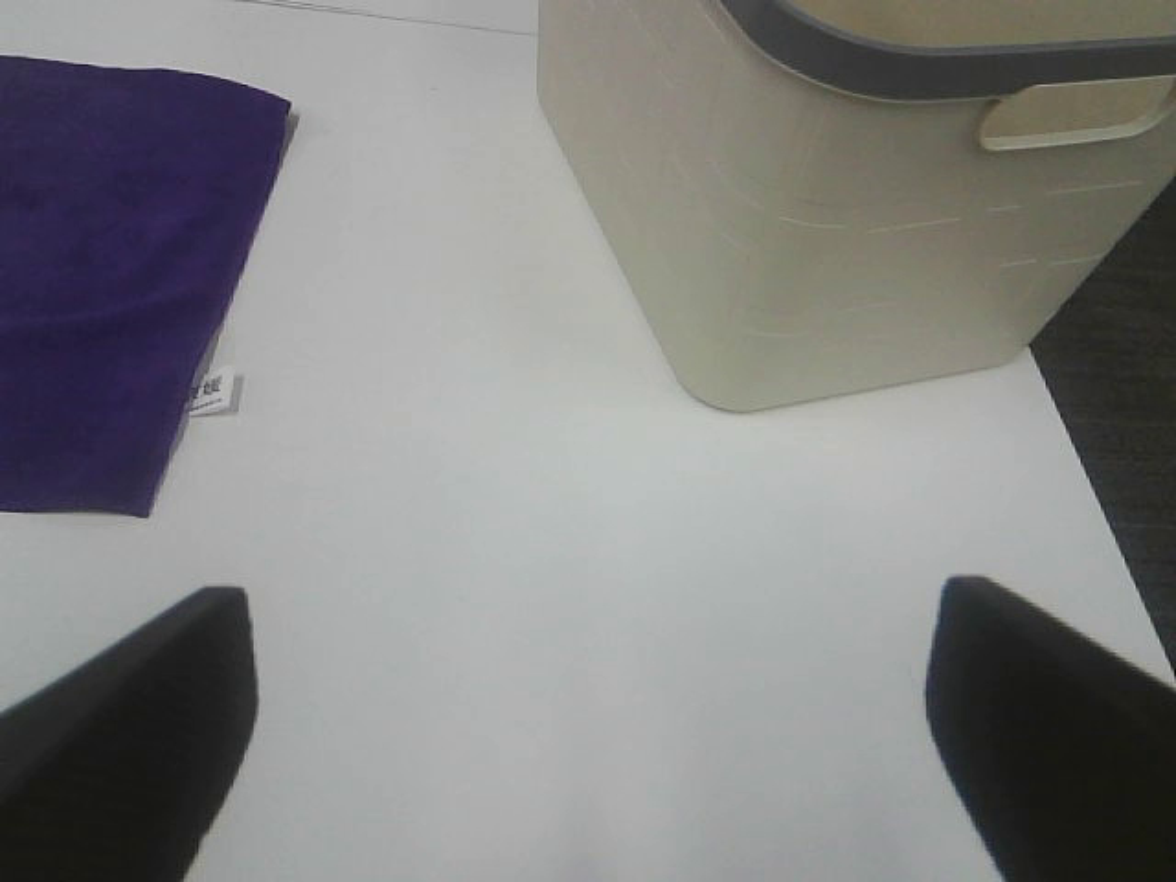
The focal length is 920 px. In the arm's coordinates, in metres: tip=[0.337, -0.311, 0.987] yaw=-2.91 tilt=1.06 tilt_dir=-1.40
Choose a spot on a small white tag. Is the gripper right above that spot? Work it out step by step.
Small white tag: at (210, 395)
Where the gripper would land: below the picture
Offset right in the picture ≈ -0.145 m
Offset up in the picture ≈ 0.229 m
Picture right, in the arm's axes = (cos(yaw), sin(yaw)) = (cos(-2.91), sin(-2.91)) = (-0.973, -0.230)
Picture up, in the arm's axes = (-sin(yaw), cos(yaw)) = (0.230, -0.973)
Move = offset right × picture right + offset up × picture up = -0.145 × (-0.973, -0.230) + 0.229 × (0.230, -0.973) = (0.194, -0.189) m
New position = tip + move = (0.337, -0.311) + (0.194, -0.189) = (0.531, -0.500) m
Length of the move = √(0.194² + (-0.189)²) = 0.271 m
Lined up (within 0.02 m)? 0.271 ≥ 0.02, so no
